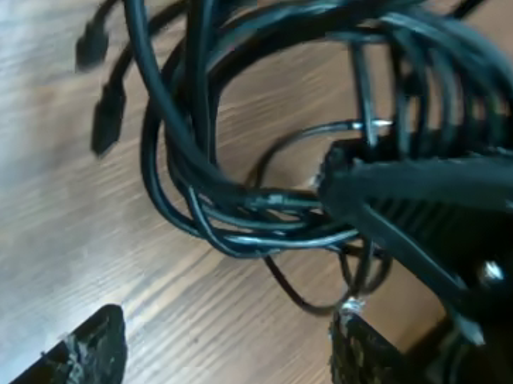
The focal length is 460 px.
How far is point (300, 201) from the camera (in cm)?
17.3
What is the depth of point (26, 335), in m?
0.238
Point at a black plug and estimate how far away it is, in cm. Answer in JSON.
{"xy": [110, 106], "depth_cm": 25.4}
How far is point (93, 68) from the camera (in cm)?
24.8
